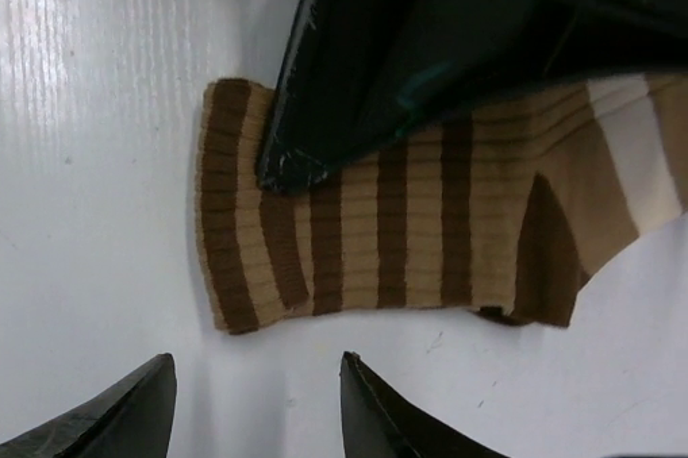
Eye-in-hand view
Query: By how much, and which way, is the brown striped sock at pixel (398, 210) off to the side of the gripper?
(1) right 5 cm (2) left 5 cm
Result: 1
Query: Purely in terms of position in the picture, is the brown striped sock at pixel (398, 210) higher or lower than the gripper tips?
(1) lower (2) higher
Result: 2
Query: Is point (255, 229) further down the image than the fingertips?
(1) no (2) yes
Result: 1
